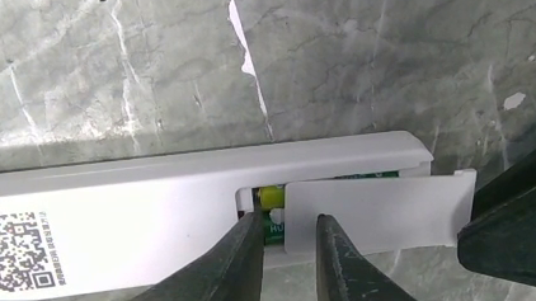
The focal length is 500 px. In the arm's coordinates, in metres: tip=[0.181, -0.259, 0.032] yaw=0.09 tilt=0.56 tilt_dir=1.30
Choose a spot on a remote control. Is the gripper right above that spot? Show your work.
Remote control: pixel (135, 219)
Where the gripper would land: (290, 222)
Offset right in the image: about -0.045 m
Offset up in the image: about 0.004 m
Image right, in the arm's axes = (cos(yaw), sin(yaw)) = (cos(0.09), sin(0.09)) = (0.996, 0.090)
Image up, in the arm's axes = (-sin(yaw), cos(yaw)) = (-0.090, 0.996)
Move = offset right * image right + offset up * image up = -0.045 * (0.996, 0.090) + 0.004 * (-0.090, 0.996) = (-0.045, 0.000) m
New position = tip + move = (0.181, -0.259) + (-0.045, 0.000) = (0.136, -0.259) m
Distance to move = sqrt((-0.045)^2 + 0.000^2) = 0.045 m
Lined up (within 0.02 m)? 0.045 >= 0.02, so no
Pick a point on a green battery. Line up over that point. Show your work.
Green battery: pixel (271, 197)
Where the gripper would land: (290, 222)
Offset right in the image: about -0.005 m
Offset up in the image: about 0.008 m
Image right, in the arm's axes = (cos(yaw), sin(yaw)) = (cos(0.09), sin(0.09)) = (0.996, 0.090)
Image up, in the arm's axes = (-sin(yaw), cos(yaw)) = (-0.090, 0.996)
Move = offset right * image right + offset up * image up = -0.005 * (0.996, 0.090) + 0.008 * (-0.090, 0.996) = (-0.006, 0.008) m
New position = tip + move = (0.181, -0.259) + (-0.006, 0.008) = (0.175, -0.251) m
Distance to move = sqrt((-0.006)^2 + 0.008^2) = 0.010 m
Lined up to begin with (within 0.02 m)? 0.010 < 0.02, so yes
